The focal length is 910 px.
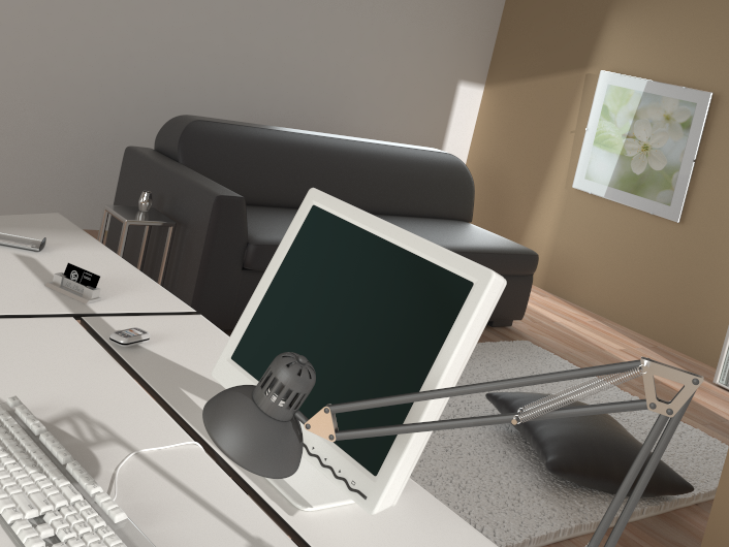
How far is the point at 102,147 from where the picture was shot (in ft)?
16.6

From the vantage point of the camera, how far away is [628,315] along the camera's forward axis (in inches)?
235

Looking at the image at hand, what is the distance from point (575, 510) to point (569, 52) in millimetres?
3872

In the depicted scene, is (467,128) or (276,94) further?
(467,128)

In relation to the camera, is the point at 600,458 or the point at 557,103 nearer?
the point at 600,458

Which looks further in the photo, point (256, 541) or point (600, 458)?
point (600, 458)

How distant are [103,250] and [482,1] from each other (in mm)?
4764

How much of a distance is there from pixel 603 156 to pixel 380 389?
4.98 m

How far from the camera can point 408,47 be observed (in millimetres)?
6242

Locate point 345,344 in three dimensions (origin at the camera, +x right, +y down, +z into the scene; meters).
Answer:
(-0.03, 0.11, 1.48)

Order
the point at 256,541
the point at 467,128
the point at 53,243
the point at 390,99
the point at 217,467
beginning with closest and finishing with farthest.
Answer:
the point at 256,541, the point at 217,467, the point at 53,243, the point at 390,99, the point at 467,128

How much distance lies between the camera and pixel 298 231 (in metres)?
1.65

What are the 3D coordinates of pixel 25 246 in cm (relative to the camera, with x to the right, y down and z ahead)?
(-88, -7, 233)

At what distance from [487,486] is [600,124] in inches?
137

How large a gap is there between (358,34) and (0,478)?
502cm

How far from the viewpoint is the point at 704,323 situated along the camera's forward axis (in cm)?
558

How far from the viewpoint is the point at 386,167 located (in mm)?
5182

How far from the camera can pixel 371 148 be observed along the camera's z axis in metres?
5.17

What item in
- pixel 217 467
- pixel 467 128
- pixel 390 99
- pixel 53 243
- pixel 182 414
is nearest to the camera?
pixel 217 467

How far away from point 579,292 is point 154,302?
4.50 meters

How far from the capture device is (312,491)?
59.1 inches

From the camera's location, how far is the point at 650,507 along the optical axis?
3.42 metres

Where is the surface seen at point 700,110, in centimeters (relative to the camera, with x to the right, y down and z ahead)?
(204, -98, 551)
